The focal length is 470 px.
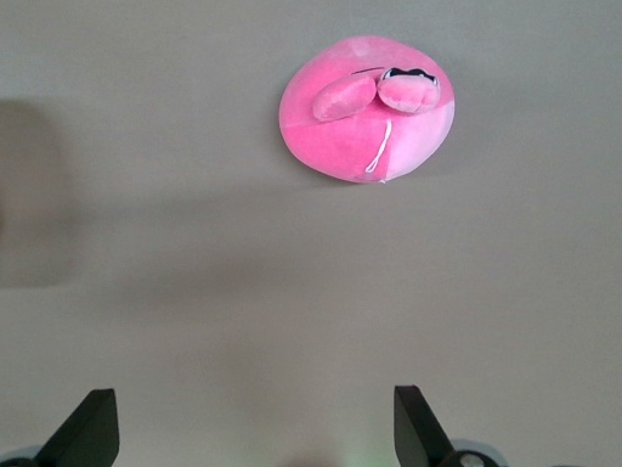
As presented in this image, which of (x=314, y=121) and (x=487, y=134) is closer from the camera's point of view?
(x=314, y=121)

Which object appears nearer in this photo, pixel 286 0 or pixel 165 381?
pixel 286 0

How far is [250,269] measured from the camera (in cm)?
64.1

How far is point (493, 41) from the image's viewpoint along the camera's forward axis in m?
0.570

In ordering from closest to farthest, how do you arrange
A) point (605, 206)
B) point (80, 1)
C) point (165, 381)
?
point (80, 1) → point (605, 206) → point (165, 381)

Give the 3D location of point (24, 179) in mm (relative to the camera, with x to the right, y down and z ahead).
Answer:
(-384, -72, 607)

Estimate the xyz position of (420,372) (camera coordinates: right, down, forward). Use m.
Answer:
(0.156, 0.198, 0.681)

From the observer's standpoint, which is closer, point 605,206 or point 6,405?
point 605,206

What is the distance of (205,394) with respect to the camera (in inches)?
27.15

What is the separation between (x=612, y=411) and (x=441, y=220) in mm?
384

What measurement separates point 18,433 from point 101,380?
17.2 centimetres

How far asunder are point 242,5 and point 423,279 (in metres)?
0.420

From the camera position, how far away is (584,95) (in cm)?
58.6

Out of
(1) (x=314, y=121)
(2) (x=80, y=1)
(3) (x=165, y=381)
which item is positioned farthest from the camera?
(3) (x=165, y=381)

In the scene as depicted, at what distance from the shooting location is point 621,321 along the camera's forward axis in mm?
662

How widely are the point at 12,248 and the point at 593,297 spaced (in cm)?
80.1

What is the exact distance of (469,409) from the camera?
2.282 feet

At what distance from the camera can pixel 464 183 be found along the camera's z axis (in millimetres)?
613

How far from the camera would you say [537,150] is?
1.980 ft

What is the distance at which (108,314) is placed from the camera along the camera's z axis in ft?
2.155

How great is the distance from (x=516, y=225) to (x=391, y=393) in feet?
0.960

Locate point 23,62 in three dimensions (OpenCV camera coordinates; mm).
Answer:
(-365, -217, 571)

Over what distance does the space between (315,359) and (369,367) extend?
79mm
